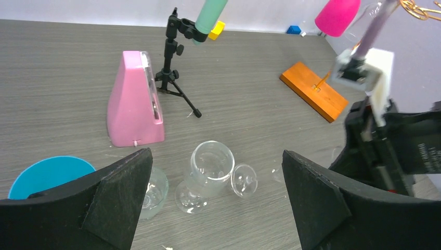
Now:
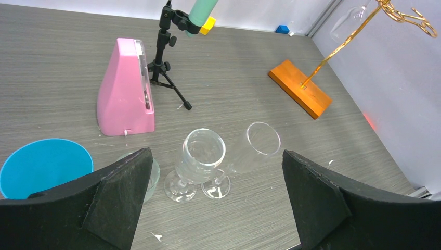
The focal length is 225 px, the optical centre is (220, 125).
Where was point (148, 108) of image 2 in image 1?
[157, 118]
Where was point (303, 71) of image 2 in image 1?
[317, 72]
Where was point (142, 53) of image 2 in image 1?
[148, 65]
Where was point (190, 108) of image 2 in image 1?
[199, 115]
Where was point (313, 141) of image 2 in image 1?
[329, 146]
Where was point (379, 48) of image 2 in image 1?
[399, 45]
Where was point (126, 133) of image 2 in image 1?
[136, 143]
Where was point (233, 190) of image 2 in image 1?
[244, 200]
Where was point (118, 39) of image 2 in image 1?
[124, 52]
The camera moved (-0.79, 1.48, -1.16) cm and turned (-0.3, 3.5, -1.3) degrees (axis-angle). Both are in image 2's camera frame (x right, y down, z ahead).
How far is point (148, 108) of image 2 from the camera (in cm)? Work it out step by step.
Same point in image 1: (157, 118)
Lens distortion: small
Corrected for the turn = (157, 118) rotated by (0.3, -3.5, 1.3) degrees = (142, 115)
Parallax in y = 115 − 108 = 7 px, too small to triangulate
Depth by eye ≈ 44.1 cm
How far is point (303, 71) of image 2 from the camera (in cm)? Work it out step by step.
Same point in image 1: (317, 72)
Lens distortion: small
Corrected for the turn = (317, 72) rotated by (0.3, -3.5, 1.3) degrees = (302, 74)
Parallax in y = 74 − 71 = 3 px, too small to triangulate
Depth by eye ≈ 83.3 cm
